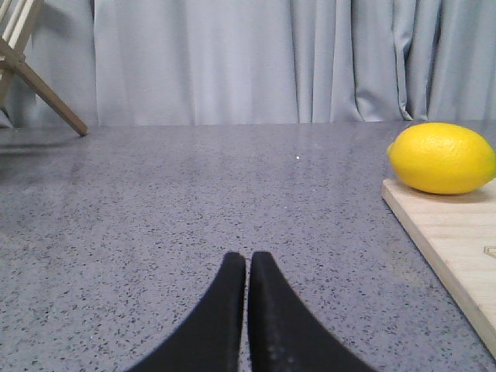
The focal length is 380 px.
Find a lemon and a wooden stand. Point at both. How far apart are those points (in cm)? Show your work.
Lemon: pixel (442, 158), depth ≈ 32.1 cm
Wooden stand: pixel (48, 94), depth ≈ 55.1 cm
Difference in the image plane ≈ 45.8 cm
Depth difference = 55.1 - 32.1 = 23.0 cm
Total distance = √(difference in the image plane² + depth difference²) = √(45.8² + 23.0²) = 51.3 cm
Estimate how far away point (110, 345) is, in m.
0.22
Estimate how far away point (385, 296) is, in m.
0.25
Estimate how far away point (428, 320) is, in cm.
23.2
